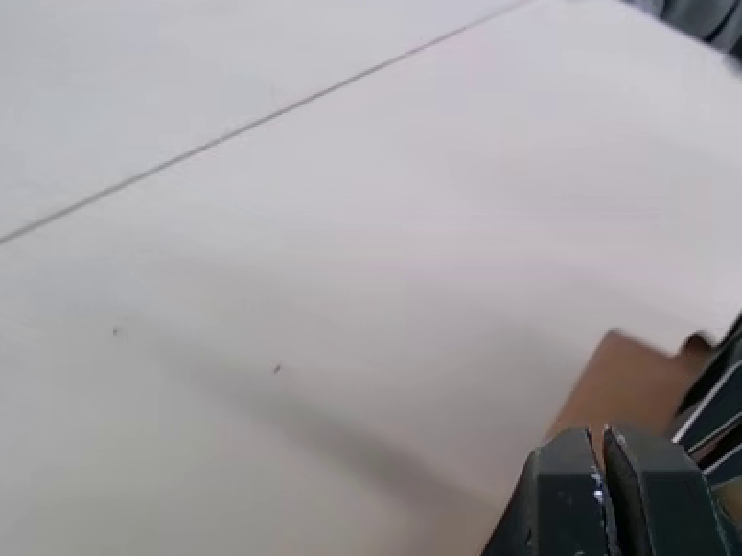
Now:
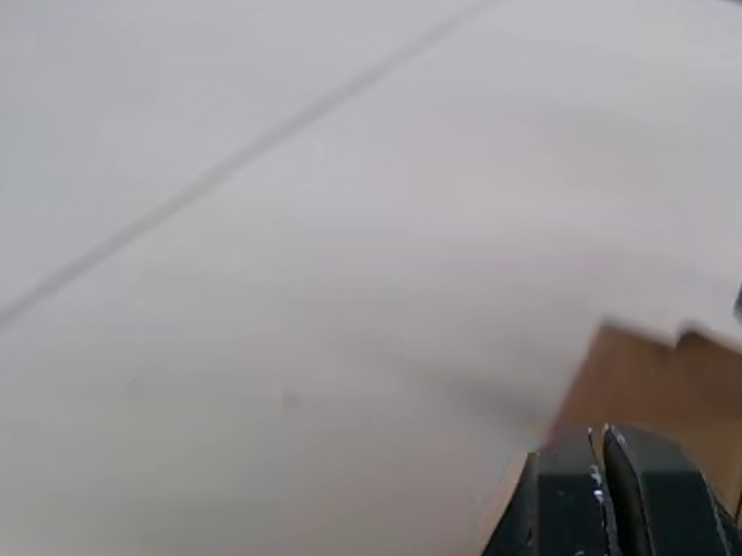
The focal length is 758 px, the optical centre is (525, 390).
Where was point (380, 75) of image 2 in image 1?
[393, 69]
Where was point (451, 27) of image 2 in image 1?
[463, 35]
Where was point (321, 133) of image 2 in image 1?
[334, 114]
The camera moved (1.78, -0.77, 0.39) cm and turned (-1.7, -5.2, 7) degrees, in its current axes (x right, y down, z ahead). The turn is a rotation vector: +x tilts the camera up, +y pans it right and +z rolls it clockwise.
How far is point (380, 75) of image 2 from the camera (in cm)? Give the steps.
In image 1: (393, 69)
Lens distortion: small
Corrected for the turn = (393, 69) rotated by (1.7, 5.2, -7) degrees = (422, 61)
Disparity in x = 422 - 380 = 42 px
Pixels from centre = 422 - 525 = -103 px
Depth = (focal length * move right - pixels from centre * move ahead) / disparity = (758 * 1.78 - (-103) * 0.39) / 42 = (1349.24 - (-40.17)) / 42 = 1389.41 / 42 = 33.1 cm
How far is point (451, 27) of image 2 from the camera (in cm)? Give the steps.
In image 1: (463, 35)
Lens distortion: small
Corrected for the turn = (463, 35) rotated by (1.7, 5.2, -7) degrees = (487, 16)
Disparity in x = 487 - 451 = 36 px
Pixels from centre = 487 - 525 = -38 px
Depth = (focal length * move right - pixels from centre * move ahead) / disparity = (758 * 1.78 - (-38) * 0.39) / 36 = (1349.24 - (-14.82)) / 36 = 1364.06 / 36 = 37.9 cm
